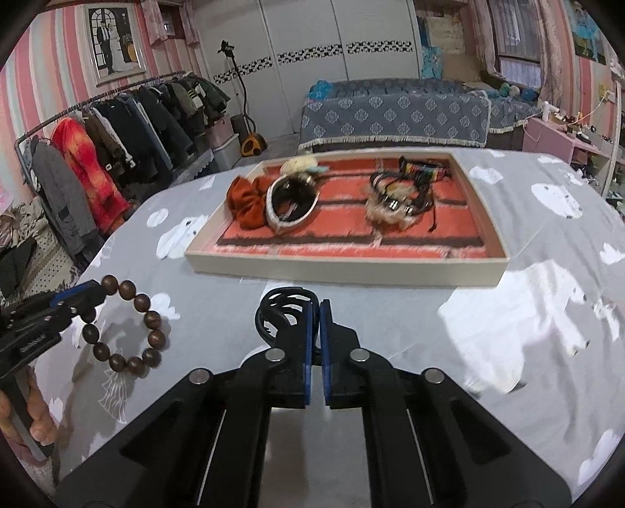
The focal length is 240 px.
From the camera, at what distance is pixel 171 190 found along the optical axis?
0.519 meters

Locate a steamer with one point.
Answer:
[252, 144]

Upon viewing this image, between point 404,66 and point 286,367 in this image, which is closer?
point 286,367

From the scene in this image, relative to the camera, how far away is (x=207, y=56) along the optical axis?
2.408 m

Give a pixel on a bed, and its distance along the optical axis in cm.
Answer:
(395, 113), 124.7 cm

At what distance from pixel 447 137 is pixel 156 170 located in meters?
2.016

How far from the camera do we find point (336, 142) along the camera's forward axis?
4.620ft

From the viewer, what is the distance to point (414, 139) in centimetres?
133.5

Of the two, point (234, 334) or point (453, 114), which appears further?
point (453, 114)

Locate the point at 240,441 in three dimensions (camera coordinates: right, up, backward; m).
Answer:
(-0.017, -0.046, -0.042)

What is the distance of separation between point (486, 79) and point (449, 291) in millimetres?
3636

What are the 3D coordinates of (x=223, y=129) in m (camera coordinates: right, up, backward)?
(-1.070, 1.439, -2.522)

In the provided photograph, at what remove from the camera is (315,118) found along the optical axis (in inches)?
51.87

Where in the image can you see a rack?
(115,92)

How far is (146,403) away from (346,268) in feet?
0.746

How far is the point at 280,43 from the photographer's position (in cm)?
234.8

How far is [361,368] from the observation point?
0.071m

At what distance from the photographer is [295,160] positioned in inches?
13.79

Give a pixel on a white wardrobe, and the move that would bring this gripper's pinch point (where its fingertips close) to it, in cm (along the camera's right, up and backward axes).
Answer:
(313, 59), offset (1.4, 257.1, -237.7)

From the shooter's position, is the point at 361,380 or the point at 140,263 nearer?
the point at 361,380

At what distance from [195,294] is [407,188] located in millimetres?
271
